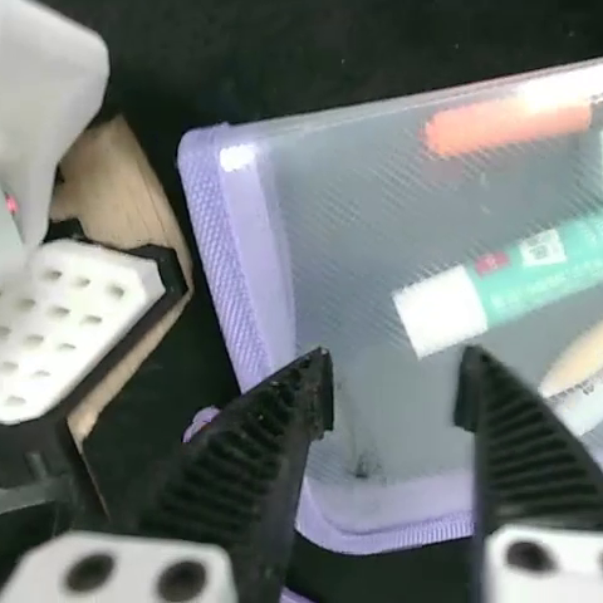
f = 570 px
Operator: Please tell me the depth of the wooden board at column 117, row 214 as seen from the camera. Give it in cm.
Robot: 16.7 centimeters
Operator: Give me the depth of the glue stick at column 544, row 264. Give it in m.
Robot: 0.168 meters
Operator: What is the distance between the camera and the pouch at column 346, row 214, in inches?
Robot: 6.5 inches
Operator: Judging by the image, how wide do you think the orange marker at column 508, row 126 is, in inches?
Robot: 0.5 inches
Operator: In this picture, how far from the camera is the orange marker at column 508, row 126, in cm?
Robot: 15.9 centimeters
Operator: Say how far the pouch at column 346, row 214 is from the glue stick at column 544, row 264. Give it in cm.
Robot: 6.0 centimeters
